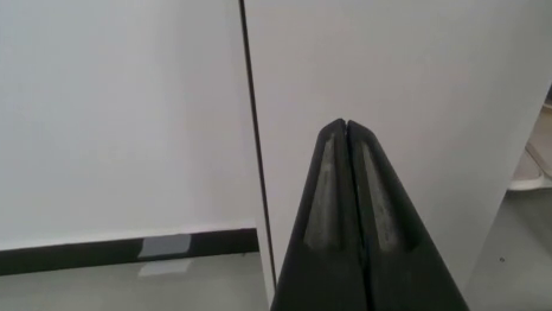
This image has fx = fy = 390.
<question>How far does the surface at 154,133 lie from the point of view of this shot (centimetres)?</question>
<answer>roughly 65.8 centimetres</answer>
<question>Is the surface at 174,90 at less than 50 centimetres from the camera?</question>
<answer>no</answer>
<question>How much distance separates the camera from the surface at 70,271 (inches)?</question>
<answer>roughly 33.0 inches</answer>
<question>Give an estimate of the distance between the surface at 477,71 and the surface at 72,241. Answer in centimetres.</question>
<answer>roughly 80.0 centimetres</answer>
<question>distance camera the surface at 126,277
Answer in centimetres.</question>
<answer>roughly 81.5 centimetres</answer>
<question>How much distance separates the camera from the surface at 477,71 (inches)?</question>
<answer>roughly 12.9 inches</answer>
